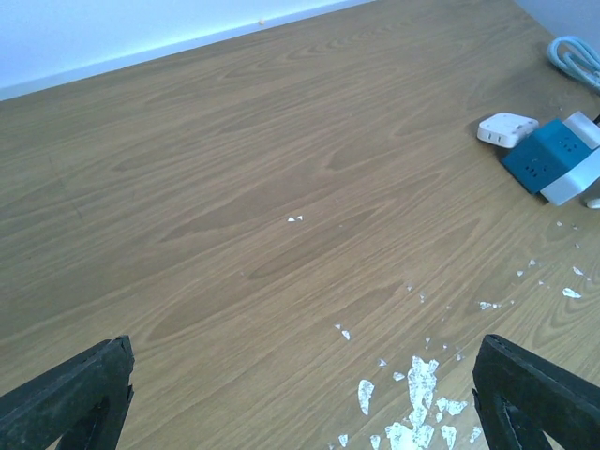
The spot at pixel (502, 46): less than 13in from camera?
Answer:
no
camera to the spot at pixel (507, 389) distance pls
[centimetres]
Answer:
Approximately 7.9cm.
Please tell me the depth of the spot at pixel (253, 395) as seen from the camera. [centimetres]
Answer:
About 29.5cm from the camera.
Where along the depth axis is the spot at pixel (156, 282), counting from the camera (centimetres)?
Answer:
It's 31.9cm away.
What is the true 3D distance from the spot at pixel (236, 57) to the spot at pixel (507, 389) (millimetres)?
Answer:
It's about 476mm.
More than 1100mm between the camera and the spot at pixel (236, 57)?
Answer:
no
